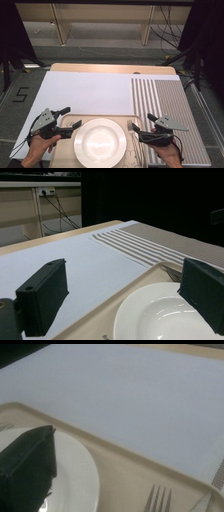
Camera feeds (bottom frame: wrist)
<question>How far from the camera would you say point x=64, y=445 is?</question>
<answer>279 mm.</answer>
<question>Need to know the nearer one: point x=119, y=370 or point x=44, y=413.</question>
<answer>Point x=44, y=413.</answer>
<question>From point x=72, y=432, how far is point x=179, y=402?</question>
<answer>162 mm.</answer>
<question>Calculate the distance from point x=44, y=413 to point x=132, y=373.</question>
<answer>179 mm.</answer>
<question>Please report the distance between the lens and point x=127, y=422.</question>
<answer>336 mm.</answer>
